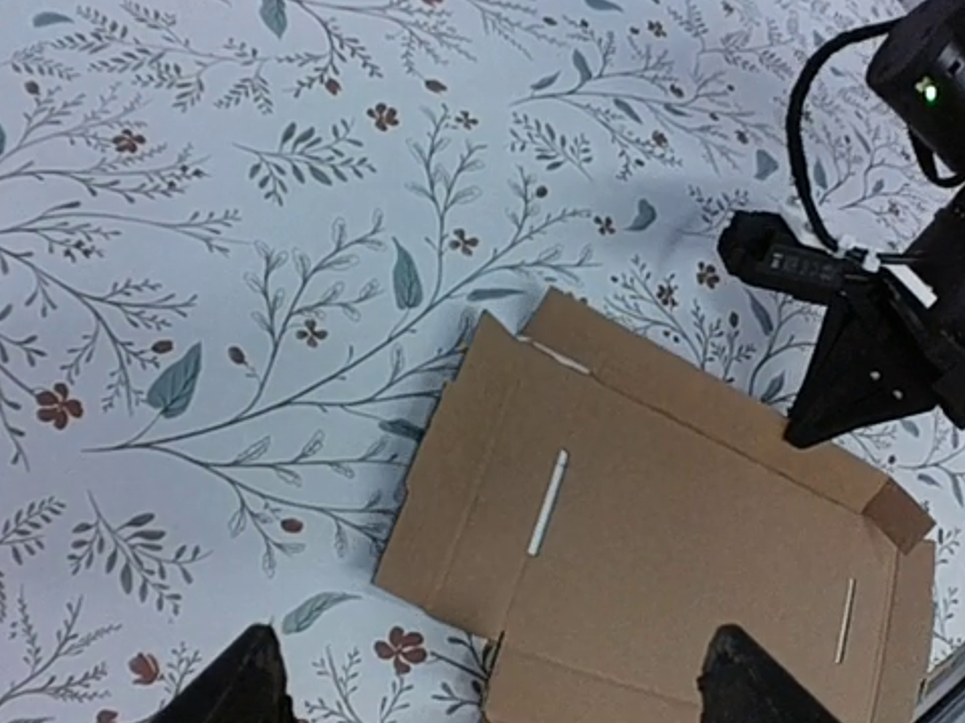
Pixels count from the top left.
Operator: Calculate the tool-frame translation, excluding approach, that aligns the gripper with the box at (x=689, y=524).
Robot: 9.2 cm to the right, then 13.2 cm down
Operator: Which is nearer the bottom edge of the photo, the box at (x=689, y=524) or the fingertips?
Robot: the fingertips
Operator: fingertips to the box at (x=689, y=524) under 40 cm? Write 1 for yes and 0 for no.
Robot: 1
